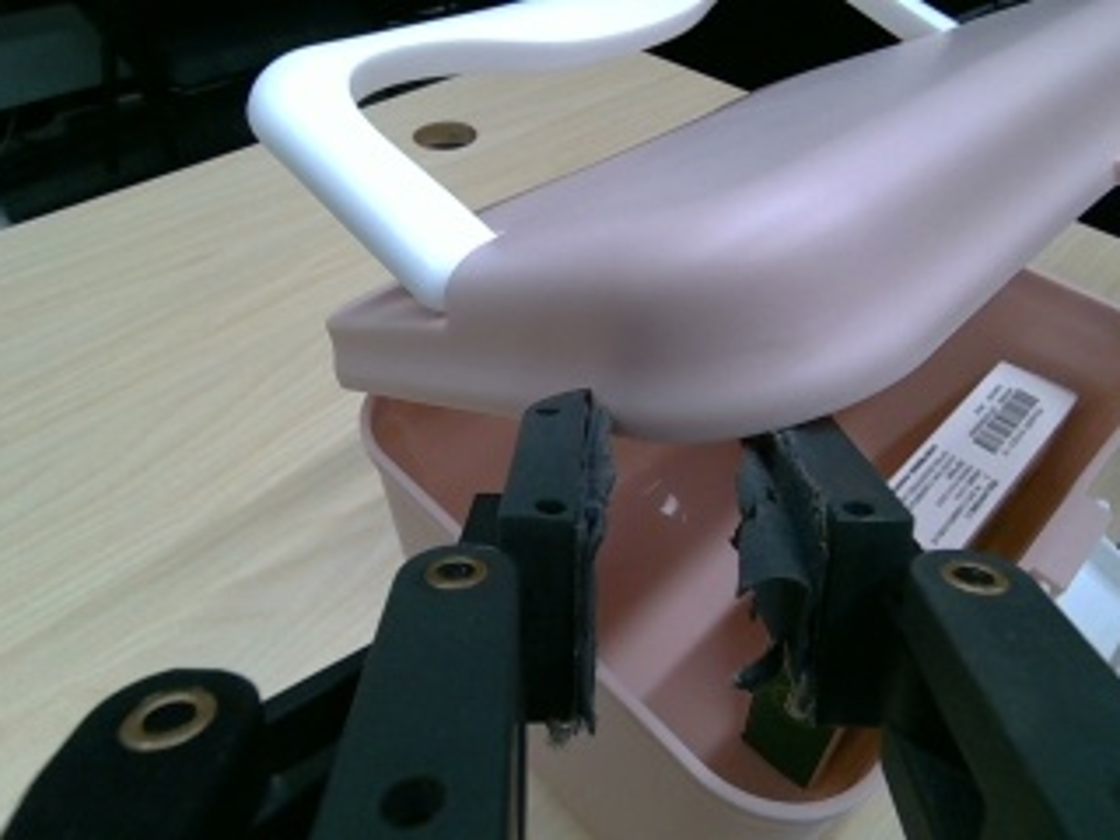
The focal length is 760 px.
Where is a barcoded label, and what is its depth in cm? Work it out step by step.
Position in the image: (988, 428)
Edges: (943, 423), (1012, 482)
Size in the image = sqrt((1012 - 943)^2 + (482 - 423)^2) = 91 px
Physical size: about 2.8 cm
Depth = focal length * physical size / size in the image = 760 * 2.8 / 91 = 23.4 cm
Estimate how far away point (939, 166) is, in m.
0.097
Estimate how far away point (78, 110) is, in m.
1.768
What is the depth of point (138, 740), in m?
0.055
